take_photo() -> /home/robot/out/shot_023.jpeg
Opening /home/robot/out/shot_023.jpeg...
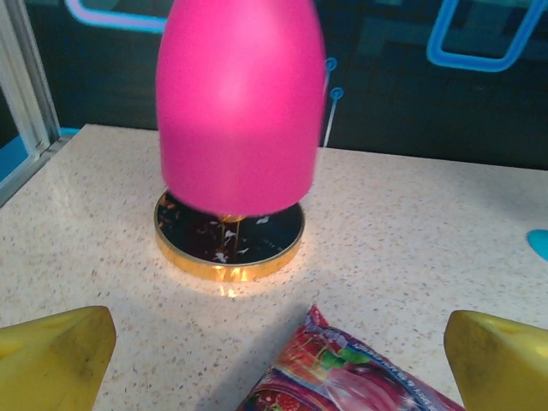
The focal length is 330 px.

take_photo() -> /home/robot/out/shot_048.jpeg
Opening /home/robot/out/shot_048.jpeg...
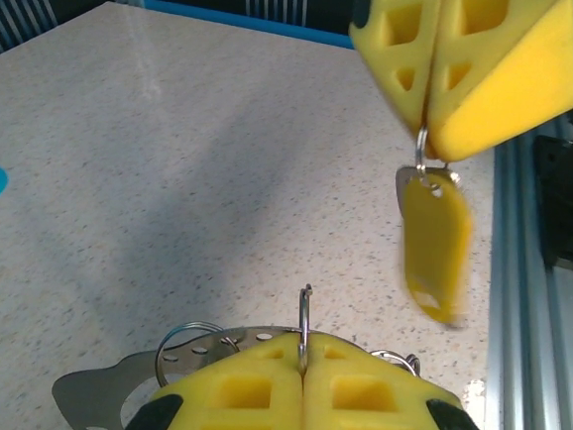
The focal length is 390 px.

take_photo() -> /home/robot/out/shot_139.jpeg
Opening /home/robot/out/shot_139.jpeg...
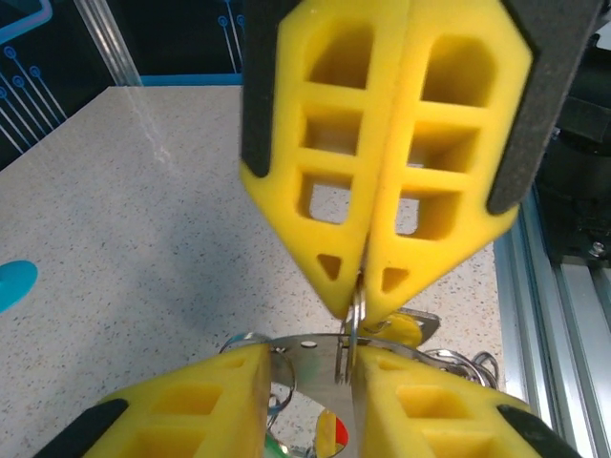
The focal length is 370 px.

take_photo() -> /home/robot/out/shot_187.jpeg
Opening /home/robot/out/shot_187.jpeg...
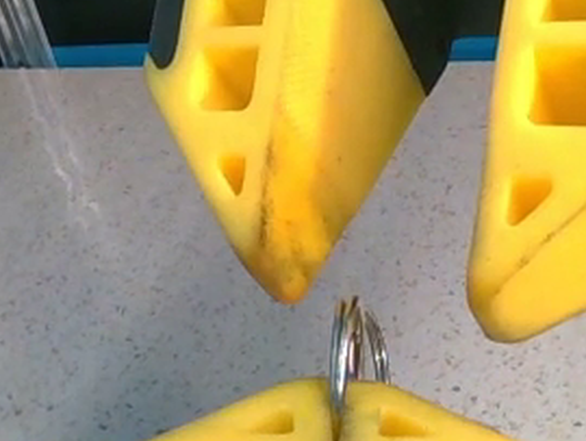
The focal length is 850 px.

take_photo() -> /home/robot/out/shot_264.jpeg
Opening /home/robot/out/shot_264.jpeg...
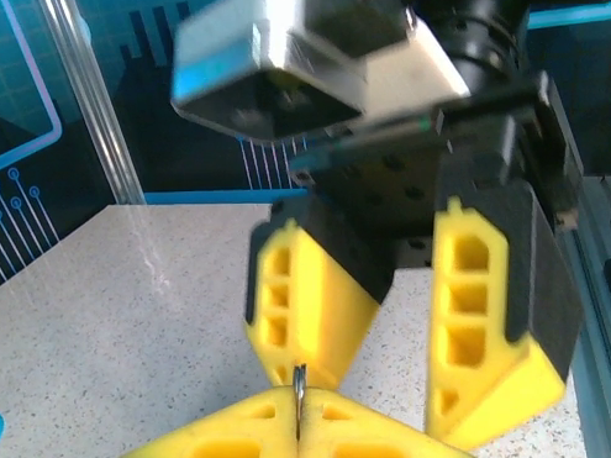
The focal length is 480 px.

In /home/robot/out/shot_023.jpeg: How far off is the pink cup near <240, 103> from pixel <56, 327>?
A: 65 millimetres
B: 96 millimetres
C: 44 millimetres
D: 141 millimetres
B
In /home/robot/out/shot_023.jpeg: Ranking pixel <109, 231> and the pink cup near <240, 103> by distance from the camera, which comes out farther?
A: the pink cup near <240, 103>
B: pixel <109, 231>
B
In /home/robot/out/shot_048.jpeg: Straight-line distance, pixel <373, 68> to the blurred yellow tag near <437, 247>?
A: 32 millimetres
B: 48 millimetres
B
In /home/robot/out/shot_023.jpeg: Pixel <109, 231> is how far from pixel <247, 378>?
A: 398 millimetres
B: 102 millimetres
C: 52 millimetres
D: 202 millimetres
D
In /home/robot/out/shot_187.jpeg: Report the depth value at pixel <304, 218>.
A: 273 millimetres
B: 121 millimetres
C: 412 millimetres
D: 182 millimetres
B
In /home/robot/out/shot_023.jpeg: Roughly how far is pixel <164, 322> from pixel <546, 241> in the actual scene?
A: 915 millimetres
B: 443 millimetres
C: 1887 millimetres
B
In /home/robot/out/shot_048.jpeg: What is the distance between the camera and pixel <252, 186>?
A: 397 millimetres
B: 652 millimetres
A
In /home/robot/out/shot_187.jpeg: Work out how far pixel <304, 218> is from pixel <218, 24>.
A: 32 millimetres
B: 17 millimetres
A
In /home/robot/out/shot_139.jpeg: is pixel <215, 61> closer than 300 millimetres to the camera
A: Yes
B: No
B
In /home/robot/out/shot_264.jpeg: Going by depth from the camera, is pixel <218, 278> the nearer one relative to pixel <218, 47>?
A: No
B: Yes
A
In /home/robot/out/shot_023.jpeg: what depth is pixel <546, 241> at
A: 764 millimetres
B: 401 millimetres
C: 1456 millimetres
B
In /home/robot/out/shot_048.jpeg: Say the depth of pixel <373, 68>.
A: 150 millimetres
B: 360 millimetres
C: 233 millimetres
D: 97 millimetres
D
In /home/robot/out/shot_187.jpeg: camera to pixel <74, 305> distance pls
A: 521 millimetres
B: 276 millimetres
A
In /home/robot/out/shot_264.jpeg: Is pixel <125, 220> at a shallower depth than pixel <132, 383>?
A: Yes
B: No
B
